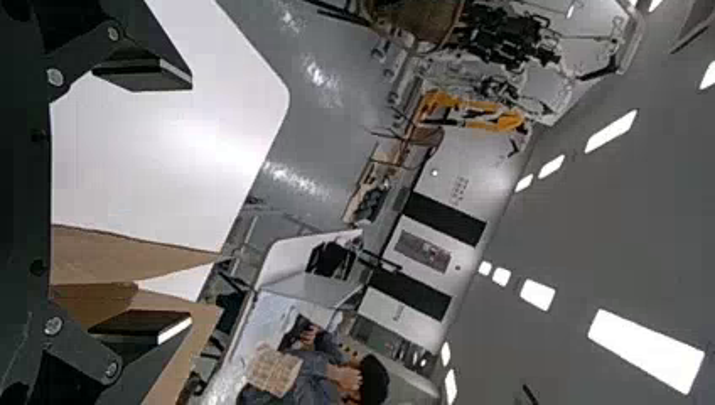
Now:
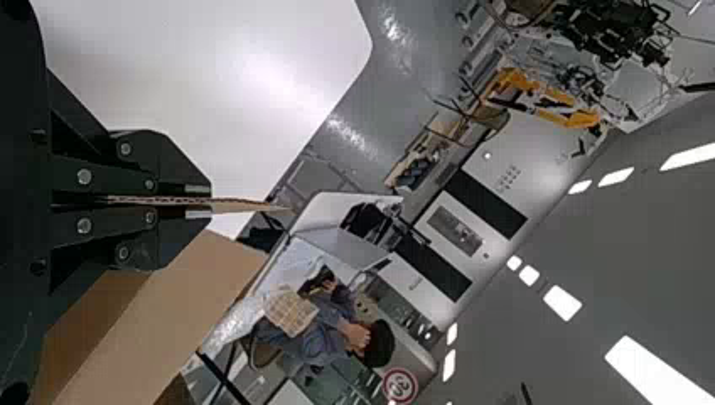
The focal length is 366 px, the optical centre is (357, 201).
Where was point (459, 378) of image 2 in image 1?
[463, 397]
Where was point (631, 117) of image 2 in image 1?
[547, 111]
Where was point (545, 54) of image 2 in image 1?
[460, 72]
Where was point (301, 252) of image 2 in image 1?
[271, 306]
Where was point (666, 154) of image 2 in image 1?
[587, 136]
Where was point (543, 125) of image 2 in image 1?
[476, 134]
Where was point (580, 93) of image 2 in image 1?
[499, 99]
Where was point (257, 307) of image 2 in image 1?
[237, 376]
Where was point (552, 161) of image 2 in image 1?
[493, 164]
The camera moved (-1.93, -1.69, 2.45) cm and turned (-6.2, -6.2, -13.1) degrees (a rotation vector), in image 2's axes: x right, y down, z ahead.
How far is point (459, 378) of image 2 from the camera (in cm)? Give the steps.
Same point in image 1: (463, 397)
Lens distortion: small
Without the rotation = (463, 397) rotated by (6.2, 6.2, 13.1) degrees = (458, 376)
Disparity in y = 376 - 378 = -2 px, too small to triangulate
Depth ~ 598.0 cm
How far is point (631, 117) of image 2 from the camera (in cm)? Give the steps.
Same point in image 1: (547, 111)
Lens distortion: small
Without the rotation = (547, 111) rotated by (6.2, 6.2, 13.1) degrees = (629, 116)
Disparity in x = 629 - 631 = -2 px, too small to triangulate
Depth ~ 326.0 cm
